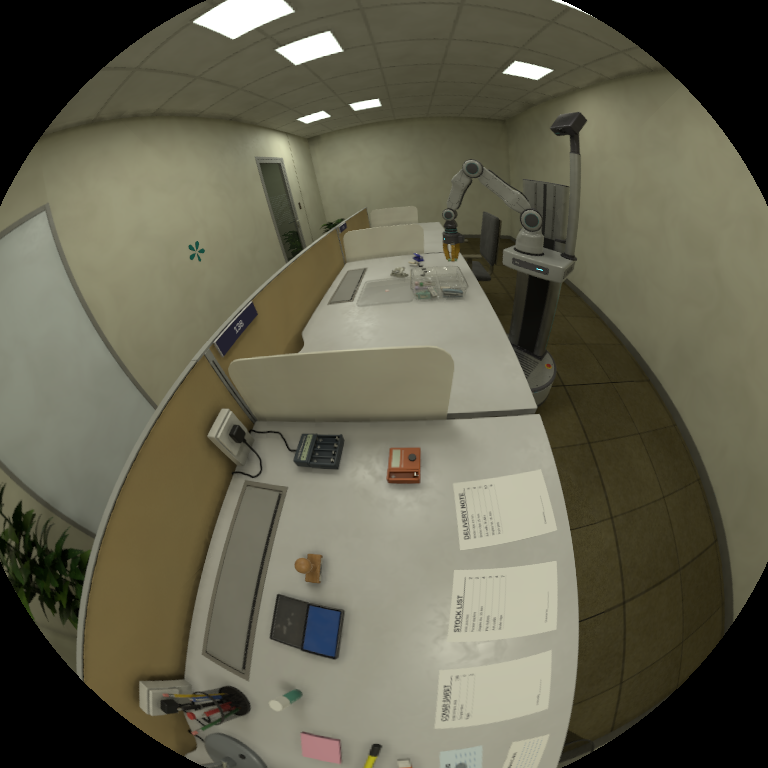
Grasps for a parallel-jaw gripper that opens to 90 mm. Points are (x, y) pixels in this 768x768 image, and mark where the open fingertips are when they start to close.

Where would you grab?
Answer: [[384, 467], [424, 466]]

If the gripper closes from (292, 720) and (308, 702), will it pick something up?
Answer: No

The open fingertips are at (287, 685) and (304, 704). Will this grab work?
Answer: No

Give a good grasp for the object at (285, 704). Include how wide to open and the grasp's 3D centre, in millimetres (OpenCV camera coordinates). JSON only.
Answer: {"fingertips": [[275, 692], [293, 709]], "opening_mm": 45, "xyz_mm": [-170, 541, 155]}

